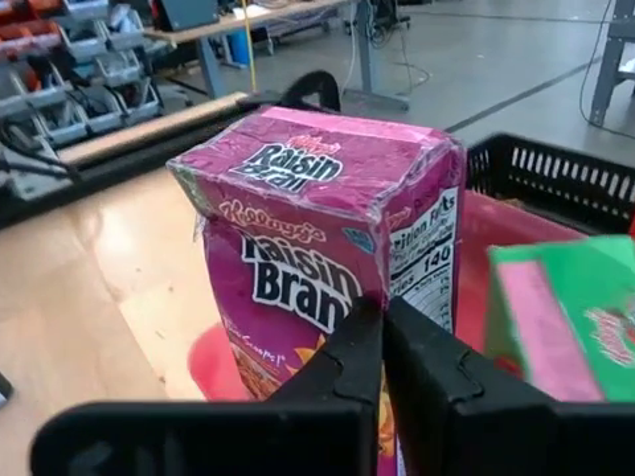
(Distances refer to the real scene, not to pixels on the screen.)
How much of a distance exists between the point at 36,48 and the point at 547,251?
207.7 centimetres

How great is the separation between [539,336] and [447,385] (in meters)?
0.049

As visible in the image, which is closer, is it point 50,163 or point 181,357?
point 181,357

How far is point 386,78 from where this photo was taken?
11.320ft

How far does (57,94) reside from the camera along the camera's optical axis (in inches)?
68.72

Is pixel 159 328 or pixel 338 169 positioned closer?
pixel 338 169

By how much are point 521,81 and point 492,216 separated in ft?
10.709

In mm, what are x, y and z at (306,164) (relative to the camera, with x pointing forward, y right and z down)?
(106, -3, -18)

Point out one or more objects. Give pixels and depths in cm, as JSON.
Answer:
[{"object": "purple Raisin Bran carton", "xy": [307, 226], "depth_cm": 9.9}]

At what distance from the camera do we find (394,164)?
9.7 cm

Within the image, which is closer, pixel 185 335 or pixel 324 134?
pixel 324 134

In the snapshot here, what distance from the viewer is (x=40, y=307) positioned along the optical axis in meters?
0.332

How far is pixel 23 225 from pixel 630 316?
51.5 cm

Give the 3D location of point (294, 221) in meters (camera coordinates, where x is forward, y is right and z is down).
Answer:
(0.101, -0.005, -0.004)

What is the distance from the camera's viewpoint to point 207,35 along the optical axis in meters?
1.909

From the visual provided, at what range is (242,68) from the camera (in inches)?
154.10

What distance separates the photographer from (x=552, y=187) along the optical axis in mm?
321

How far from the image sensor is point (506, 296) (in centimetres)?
11.0
